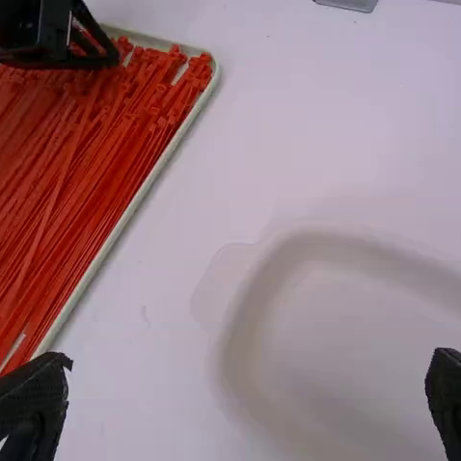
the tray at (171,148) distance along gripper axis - 0.260 m
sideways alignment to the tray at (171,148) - 0.068 m left
